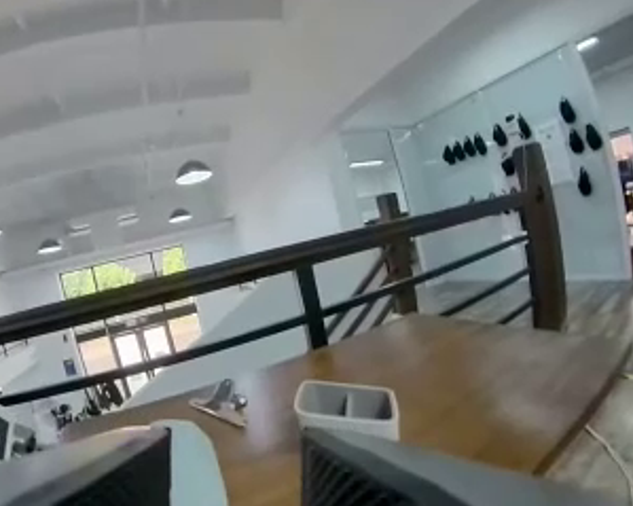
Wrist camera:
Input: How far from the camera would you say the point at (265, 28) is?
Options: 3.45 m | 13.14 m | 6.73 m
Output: 3.45 m
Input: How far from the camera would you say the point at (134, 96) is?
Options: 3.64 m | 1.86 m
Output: 3.64 m
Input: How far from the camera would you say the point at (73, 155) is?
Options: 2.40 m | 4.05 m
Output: 4.05 m
